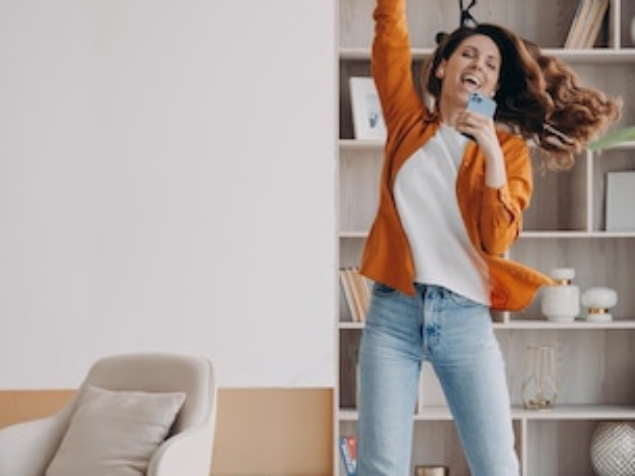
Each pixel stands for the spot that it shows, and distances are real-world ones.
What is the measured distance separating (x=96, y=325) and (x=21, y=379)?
1.07ft

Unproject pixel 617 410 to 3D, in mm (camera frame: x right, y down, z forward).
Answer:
(1130, 651, 5400)

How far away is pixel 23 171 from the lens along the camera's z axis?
16.8 ft

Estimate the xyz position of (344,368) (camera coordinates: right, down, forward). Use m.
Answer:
(0.10, 0.50, 5.53)

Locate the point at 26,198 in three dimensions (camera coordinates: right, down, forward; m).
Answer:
(-1.02, -0.14, 5.12)

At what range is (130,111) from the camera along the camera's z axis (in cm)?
512

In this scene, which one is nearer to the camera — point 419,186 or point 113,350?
point 419,186

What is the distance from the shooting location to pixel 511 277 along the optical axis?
3.71m

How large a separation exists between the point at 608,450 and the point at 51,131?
234cm

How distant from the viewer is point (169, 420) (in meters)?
4.21

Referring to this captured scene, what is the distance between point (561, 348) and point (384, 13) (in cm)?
217

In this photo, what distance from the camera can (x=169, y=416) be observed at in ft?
13.8

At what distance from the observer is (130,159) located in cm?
512

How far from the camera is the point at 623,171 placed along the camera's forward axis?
18.3 ft

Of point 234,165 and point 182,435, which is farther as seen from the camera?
point 234,165

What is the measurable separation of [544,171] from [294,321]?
1198mm

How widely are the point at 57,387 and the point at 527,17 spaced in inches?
89.3

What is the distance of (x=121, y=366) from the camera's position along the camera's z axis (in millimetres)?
4484

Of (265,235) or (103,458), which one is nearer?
(103,458)

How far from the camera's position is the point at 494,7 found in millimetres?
5592

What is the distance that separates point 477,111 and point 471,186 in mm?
196
